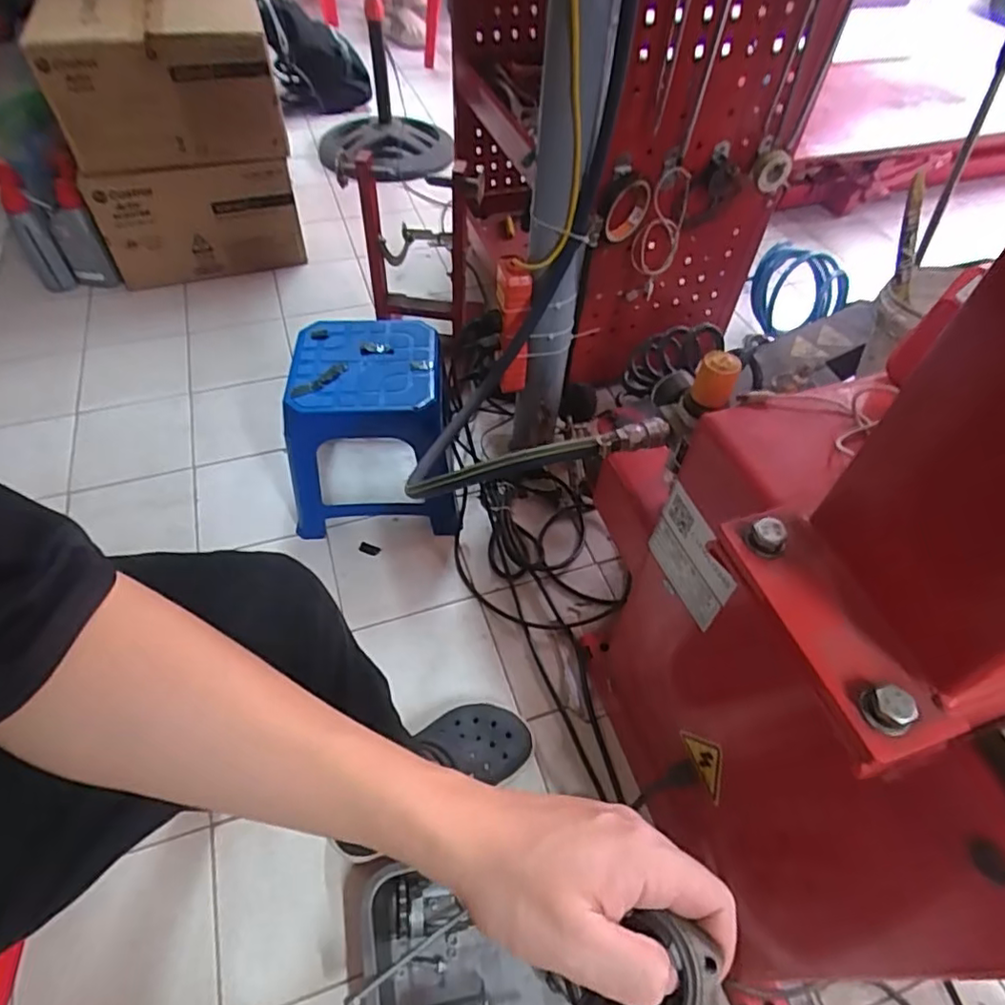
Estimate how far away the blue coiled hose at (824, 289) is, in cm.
125.8
